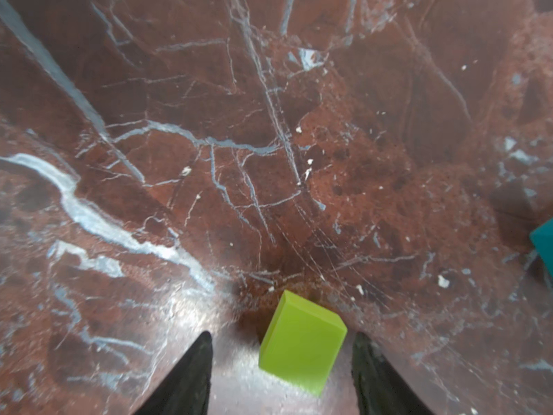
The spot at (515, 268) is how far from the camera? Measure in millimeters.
117
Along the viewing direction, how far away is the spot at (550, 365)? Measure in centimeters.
11.8
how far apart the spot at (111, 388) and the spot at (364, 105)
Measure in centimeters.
18.2
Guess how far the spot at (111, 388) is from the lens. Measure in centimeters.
11.7
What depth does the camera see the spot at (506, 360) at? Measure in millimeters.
117
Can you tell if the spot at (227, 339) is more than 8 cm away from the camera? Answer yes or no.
yes
